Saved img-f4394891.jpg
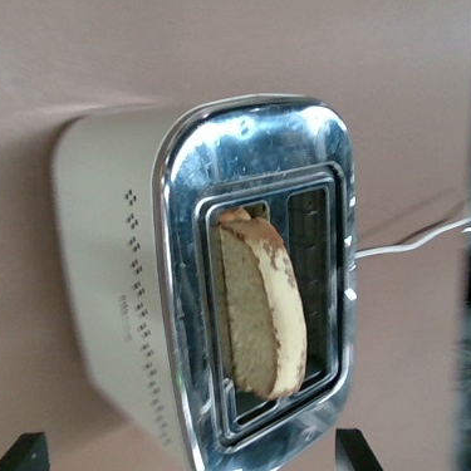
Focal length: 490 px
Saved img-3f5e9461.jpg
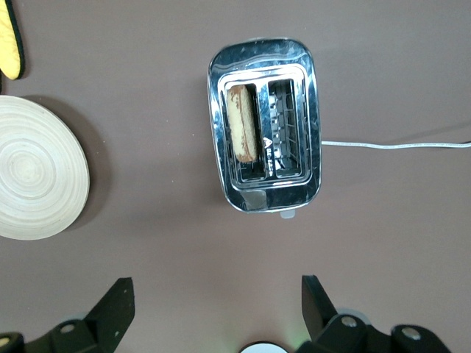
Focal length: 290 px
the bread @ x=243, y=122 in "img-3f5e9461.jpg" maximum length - 4.3 inches
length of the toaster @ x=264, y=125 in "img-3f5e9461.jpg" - 9.7 inches
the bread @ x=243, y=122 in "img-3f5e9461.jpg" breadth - 1.4 inches
